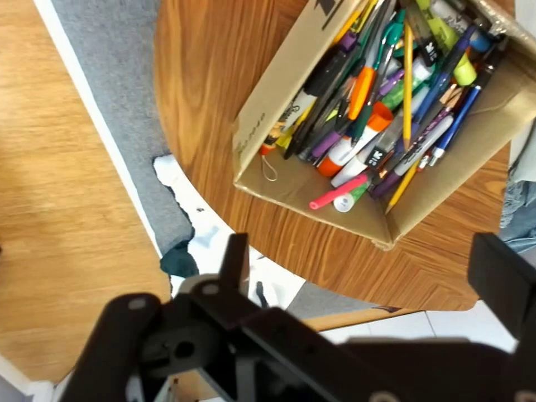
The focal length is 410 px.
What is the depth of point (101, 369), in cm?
8.5
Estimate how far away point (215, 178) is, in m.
0.503
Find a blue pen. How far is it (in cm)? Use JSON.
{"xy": [457, 51], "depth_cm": 34.8}
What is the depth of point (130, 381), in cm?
8.3
